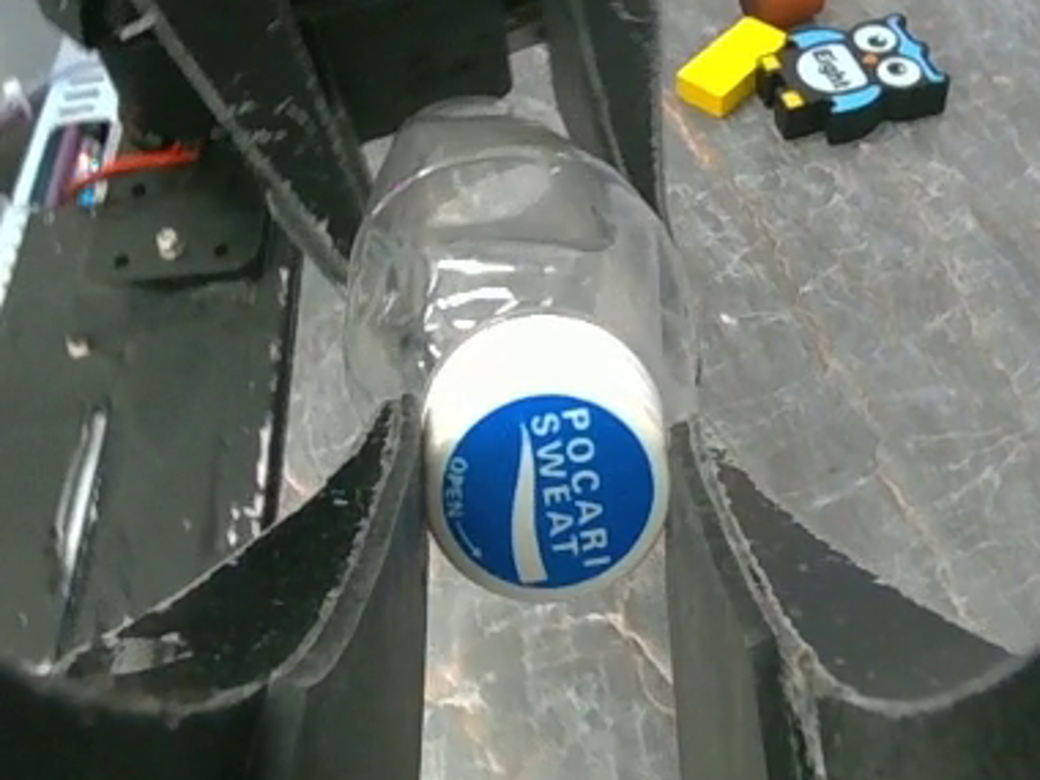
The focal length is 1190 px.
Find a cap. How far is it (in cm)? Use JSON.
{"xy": [546, 483], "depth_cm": 13.7}
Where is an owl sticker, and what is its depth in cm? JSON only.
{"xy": [844, 80], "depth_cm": 48.2}
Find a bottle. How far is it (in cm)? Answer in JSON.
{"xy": [521, 327], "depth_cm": 14.6}
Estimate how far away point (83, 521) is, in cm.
39.5
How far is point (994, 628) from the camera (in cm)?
34.8
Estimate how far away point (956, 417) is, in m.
0.396
